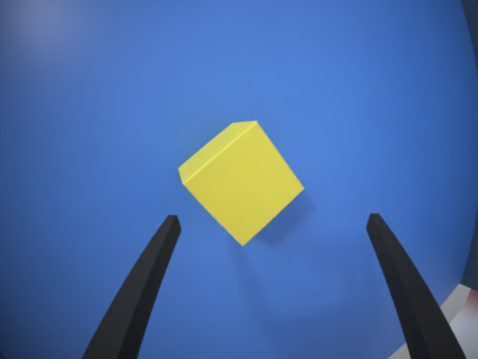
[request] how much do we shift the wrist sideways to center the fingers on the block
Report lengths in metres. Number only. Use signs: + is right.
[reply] -0.016
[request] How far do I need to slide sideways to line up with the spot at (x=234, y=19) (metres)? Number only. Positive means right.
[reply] -0.029
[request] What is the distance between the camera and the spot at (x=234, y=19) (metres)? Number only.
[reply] 0.157
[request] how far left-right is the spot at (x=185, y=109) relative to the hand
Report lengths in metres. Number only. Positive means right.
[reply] -0.058
